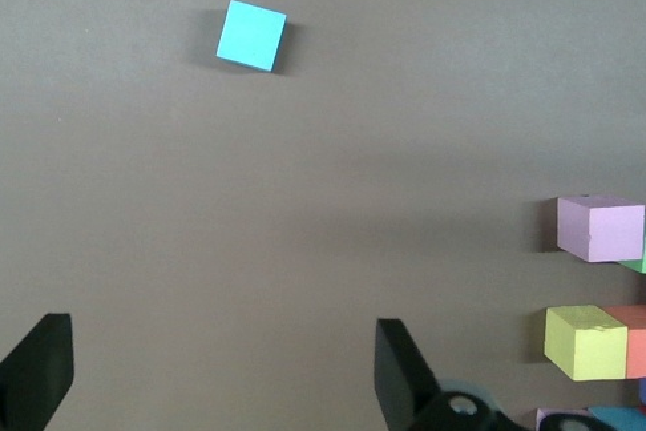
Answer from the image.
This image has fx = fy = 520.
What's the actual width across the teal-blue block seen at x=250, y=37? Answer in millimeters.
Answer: 57 millimeters
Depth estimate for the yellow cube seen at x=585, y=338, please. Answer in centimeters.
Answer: 57.1 centimeters
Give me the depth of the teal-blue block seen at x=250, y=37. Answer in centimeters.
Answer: 52.8 centimeters
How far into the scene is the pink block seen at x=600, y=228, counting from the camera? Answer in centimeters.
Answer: 55.2 centimeters
